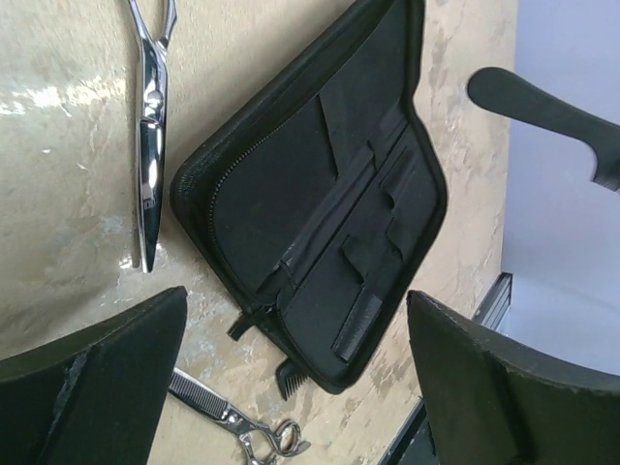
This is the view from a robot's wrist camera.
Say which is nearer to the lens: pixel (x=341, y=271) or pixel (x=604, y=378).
Pixel (x=604, y=378)
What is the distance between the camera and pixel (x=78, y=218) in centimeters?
14.3 cm
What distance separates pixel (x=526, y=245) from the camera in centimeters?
71.6 cm
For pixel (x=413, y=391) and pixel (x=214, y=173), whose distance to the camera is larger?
Pixel (x=413, y=391)
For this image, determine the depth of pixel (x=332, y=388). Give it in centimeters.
26.9 cm
